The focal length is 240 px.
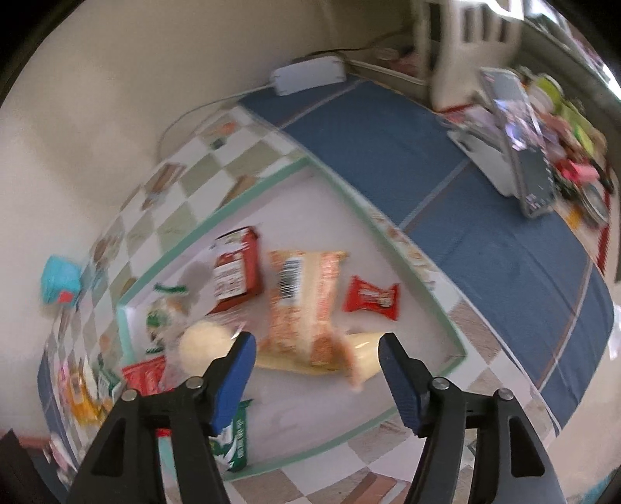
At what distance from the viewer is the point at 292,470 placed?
158mm

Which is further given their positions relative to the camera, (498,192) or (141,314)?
(141,314)

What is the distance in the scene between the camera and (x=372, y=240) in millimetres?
203

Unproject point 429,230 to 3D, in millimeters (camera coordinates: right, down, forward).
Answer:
(107, -39, 202)

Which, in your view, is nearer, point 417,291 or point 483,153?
point 417,291

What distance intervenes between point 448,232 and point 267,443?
25.5 centimetres

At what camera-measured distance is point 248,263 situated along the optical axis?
19.9cm

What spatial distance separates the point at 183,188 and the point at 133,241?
0.118 metres

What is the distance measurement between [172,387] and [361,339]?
17.6 centimetres

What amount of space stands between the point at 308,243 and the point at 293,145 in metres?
0.144

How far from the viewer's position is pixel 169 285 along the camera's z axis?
0.790 feet

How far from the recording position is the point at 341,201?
0.219m

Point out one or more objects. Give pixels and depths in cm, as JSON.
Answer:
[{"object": "tray", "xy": [446, 322], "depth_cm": 15.3}]

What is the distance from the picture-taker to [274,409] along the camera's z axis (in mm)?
179

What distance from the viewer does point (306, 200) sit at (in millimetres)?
236

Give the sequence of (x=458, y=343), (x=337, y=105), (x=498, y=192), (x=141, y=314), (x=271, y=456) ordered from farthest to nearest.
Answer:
(x=337, y=105) → (x=141, y=314) → (x=498, y=192) → (x=271, y=456) → (x=458, y=343)

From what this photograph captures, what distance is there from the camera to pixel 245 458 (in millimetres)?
164

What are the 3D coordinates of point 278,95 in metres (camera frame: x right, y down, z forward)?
(-0.064, -0.312, 0.330)
